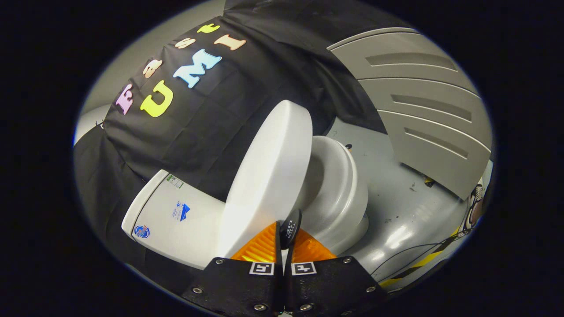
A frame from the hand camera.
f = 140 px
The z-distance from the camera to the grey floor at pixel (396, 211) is 369 mm.
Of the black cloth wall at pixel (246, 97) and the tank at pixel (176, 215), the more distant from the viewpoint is the black cloth wall.
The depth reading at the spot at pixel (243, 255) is 78 mm.
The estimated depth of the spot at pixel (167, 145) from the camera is 833 mm.
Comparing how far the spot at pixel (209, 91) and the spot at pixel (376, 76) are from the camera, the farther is the spot at pixel (209, 91).
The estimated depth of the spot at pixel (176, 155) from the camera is 872 mm.
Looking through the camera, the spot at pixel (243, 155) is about 999 mm away.
